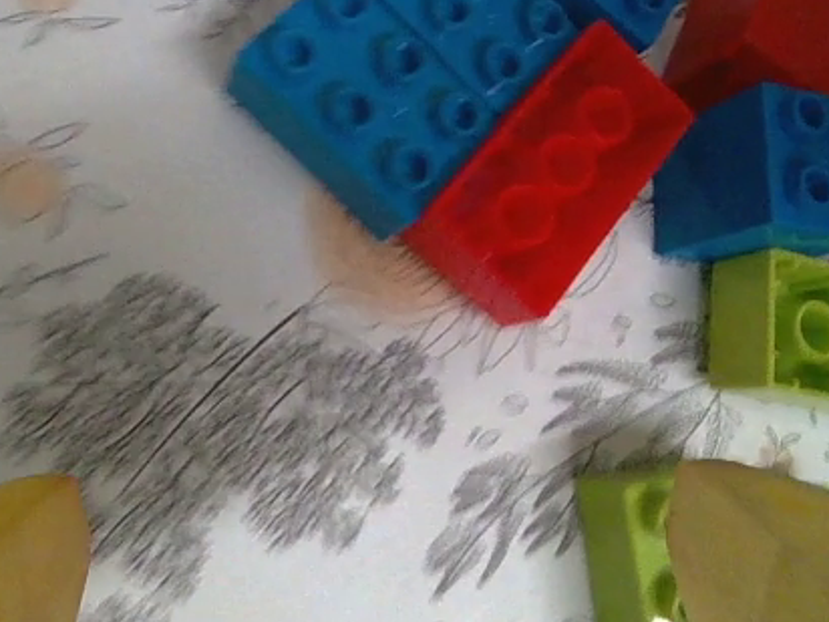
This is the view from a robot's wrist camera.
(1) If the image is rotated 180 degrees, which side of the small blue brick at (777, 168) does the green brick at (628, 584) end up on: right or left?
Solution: Right.
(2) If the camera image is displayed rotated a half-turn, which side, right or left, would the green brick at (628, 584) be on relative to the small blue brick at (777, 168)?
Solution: Right.
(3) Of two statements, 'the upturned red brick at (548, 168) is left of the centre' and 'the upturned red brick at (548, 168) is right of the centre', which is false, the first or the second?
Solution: The first.
